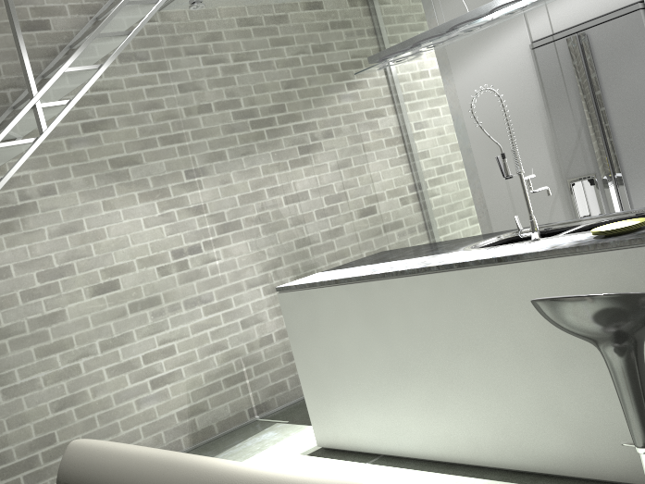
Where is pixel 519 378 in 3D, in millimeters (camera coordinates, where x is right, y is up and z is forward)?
(843, -583, 3595)

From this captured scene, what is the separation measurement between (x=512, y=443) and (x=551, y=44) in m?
2.65

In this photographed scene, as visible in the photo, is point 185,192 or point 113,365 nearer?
point 113,365

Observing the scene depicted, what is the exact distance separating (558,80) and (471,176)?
38.7 inches

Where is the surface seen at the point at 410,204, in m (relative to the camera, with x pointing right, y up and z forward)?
(0.76, 0.33, 7.15)

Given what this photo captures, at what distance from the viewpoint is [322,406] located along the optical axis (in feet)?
15.3

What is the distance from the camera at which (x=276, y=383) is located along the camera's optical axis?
6.01m

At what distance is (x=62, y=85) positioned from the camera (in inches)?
182

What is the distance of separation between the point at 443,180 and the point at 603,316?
14.8 ft

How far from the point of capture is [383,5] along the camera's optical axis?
7009mm

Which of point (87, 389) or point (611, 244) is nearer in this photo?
point (611, 244)

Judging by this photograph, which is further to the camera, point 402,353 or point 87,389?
point 87,389

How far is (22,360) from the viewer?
485 centimetres

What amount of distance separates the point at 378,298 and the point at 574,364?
1.07 metres

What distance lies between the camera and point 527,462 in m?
3.67

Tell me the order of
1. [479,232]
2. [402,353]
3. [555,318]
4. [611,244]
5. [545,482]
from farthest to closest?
[479,232], [402,353], [545,482], [611,244], [555,318]

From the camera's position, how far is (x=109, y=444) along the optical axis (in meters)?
3.06

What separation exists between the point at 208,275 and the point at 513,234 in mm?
2283

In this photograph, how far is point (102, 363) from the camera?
517cm

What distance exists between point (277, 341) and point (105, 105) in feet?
6.90

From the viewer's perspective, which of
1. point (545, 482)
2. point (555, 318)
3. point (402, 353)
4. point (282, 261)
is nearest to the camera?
point (555, 318)

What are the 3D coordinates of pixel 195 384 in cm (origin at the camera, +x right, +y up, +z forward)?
(-87, -97, 558)

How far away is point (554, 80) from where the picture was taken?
5232 mm
